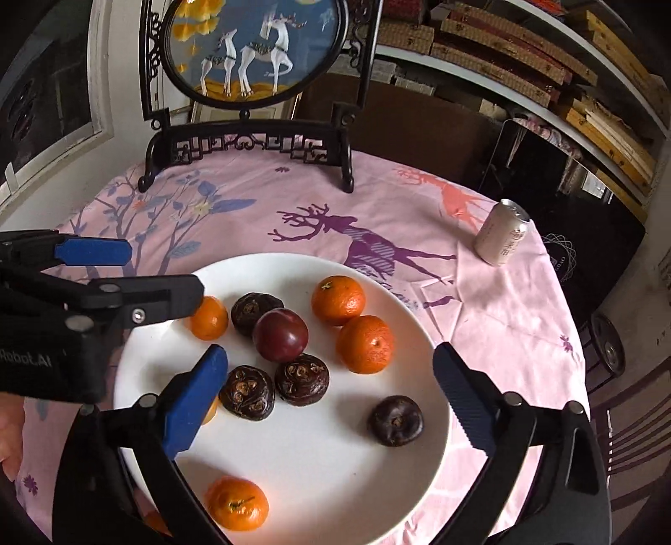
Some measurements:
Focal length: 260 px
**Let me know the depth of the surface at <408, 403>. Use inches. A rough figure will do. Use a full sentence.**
The range from the camera to the surface at <408, 403> is 7 inches.

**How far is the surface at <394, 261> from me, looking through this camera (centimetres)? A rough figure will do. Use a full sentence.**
The surface at <394, 261> appears at a camera distance of 30 centimetres.

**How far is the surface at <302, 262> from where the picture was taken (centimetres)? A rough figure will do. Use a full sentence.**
Measured from the camera, the surface at <302, 262> is 24 centimetres away.

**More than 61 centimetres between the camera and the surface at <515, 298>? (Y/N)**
N.

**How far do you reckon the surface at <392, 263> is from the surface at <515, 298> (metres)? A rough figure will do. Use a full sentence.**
Measured point to point, the surface at <392, 263> and the surface at <515, 298> are 0.18 metres apart.

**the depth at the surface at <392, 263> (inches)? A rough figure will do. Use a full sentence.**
From where the picture was taken, the surface at <392, 263> is about 12 inches away.

